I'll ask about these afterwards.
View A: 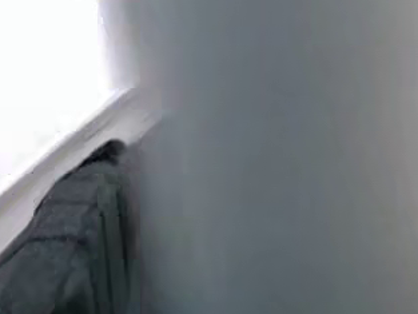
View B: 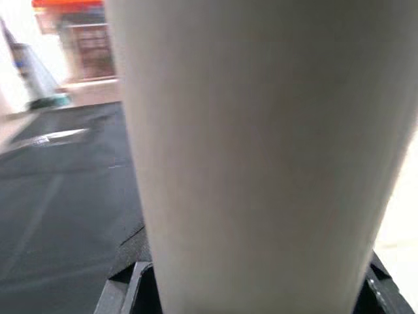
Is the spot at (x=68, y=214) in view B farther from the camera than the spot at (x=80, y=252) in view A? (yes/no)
yes
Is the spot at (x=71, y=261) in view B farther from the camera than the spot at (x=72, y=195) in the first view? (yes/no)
yes
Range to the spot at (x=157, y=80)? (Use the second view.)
43 mm
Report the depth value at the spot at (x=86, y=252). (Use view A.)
72 mm
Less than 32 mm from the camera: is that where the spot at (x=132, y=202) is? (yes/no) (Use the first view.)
no
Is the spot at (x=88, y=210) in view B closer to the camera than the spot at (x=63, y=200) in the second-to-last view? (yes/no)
no
